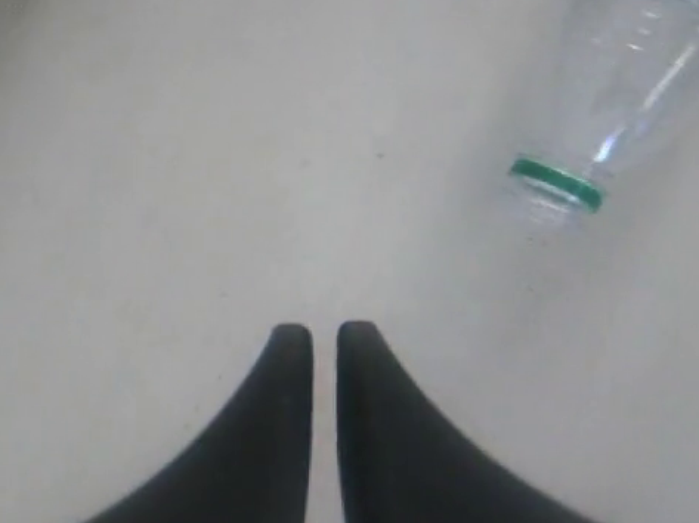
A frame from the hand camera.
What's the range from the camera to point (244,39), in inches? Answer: 12.1
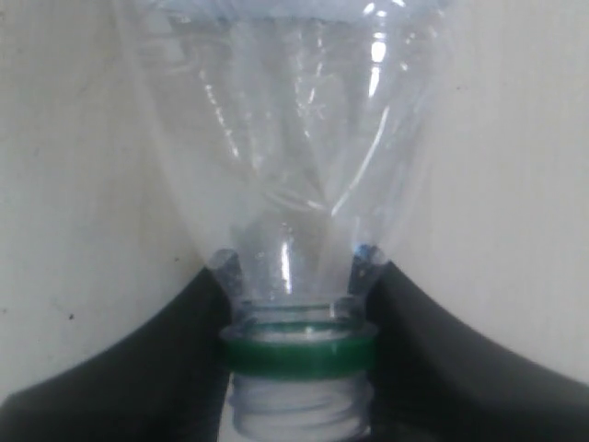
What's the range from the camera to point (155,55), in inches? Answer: 5.0
